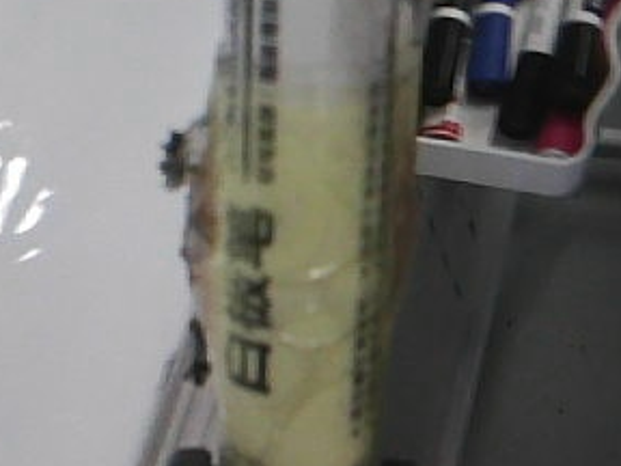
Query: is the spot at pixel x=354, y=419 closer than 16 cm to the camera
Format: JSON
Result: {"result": true}
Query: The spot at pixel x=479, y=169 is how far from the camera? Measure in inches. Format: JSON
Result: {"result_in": 15.2}
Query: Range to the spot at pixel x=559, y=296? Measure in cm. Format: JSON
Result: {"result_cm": 106.1}
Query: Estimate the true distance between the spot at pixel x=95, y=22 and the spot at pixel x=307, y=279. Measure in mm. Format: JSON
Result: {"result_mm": 133}
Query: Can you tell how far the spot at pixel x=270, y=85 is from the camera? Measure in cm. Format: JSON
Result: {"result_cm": 8.7}
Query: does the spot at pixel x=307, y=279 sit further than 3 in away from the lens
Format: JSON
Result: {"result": true}
